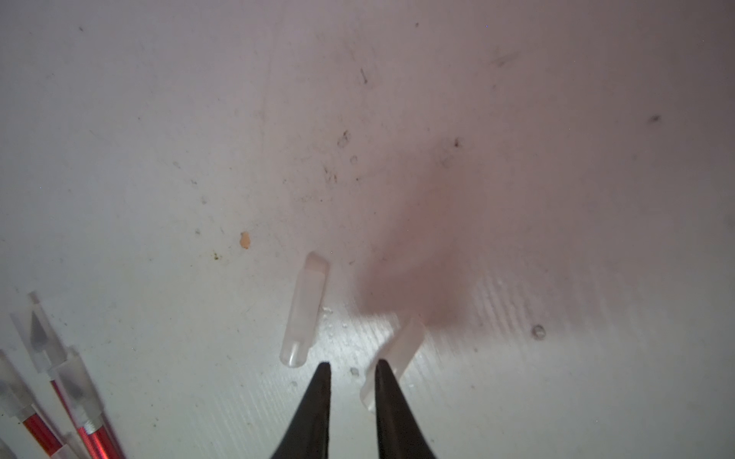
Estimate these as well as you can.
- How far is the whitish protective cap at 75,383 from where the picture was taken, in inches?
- Around 6.8 inches
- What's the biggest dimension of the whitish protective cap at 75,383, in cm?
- Around 4.1 centimetres
